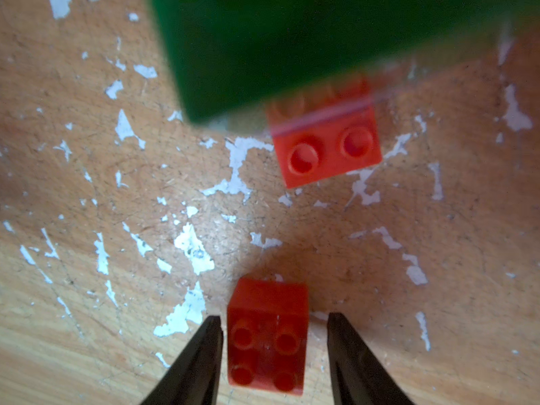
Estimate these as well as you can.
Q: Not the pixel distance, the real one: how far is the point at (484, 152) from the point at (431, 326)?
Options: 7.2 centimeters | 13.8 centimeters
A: 7.2 centimeters
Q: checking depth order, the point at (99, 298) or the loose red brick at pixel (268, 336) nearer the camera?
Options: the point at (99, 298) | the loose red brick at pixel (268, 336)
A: the loose red brick at pixel (268, 336)
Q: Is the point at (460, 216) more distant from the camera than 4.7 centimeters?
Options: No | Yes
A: Yes
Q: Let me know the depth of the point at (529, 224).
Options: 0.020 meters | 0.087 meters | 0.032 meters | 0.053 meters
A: 0.087 meters
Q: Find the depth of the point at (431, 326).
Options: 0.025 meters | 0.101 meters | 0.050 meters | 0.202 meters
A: 0.101 meters
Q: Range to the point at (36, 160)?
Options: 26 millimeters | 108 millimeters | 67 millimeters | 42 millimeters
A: 108 millimeters
